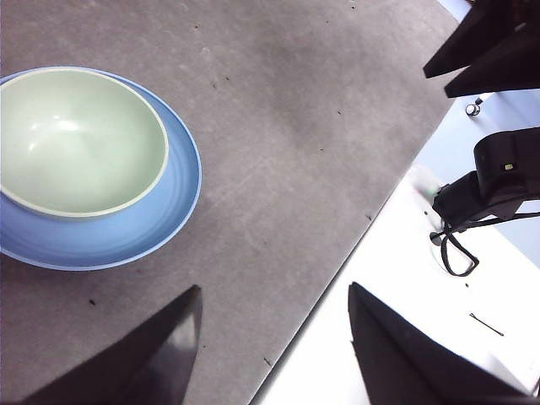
By how much should the gripper move forward to bring its tips level with the blue plate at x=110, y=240 (centimetres)?
Answer: 16.6 centimeters
The blue plate, relative to the gripper: left side or right side?
Answer: Left
find the forward offset of the bowl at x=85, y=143 from the fingertips along the gripper's pointing direction
Report lengths in centimetres.
Answer: 22.5 centimeters
pointing at the bowl: required horizontal and vertical move
Report lengths in centimetres.
Answer: Left by 16.6 centimeters / up by 0.2 centimeters
